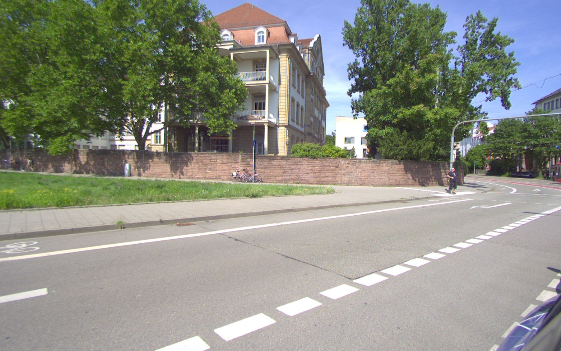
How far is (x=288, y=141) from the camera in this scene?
3730 cm

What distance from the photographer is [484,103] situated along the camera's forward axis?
26.7 metres

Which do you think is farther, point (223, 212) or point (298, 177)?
point (298, 177)

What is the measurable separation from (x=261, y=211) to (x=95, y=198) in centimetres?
575

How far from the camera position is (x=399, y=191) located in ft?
67.8

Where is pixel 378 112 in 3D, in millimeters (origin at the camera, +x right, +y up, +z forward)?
(9434, 5770, 29547)

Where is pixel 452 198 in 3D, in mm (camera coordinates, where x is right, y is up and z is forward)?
(10041, -1302, 18070)

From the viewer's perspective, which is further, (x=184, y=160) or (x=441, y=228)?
(x=184, y=160)

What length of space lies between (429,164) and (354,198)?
17.1 metres

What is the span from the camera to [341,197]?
1543cm

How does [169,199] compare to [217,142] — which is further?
[217,142]

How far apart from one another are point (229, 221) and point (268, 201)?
3.73 metres

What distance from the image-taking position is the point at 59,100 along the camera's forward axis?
80.1 feet

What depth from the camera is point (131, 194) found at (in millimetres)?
12580

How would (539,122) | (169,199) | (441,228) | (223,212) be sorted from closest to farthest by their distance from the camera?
(441,228) < (223,212) < (169,199) < (539,122)

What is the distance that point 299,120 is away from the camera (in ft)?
144

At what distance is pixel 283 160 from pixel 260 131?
13.9 m

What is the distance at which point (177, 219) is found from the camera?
872cm

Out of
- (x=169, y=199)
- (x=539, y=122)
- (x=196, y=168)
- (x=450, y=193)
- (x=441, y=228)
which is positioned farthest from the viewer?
(x=539, y=122)

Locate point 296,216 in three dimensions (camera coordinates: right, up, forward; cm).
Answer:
(54, -130, 1030)

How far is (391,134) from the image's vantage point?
2727cm

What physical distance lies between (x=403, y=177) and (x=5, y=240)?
1060 inches

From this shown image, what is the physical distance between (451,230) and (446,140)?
25774mm
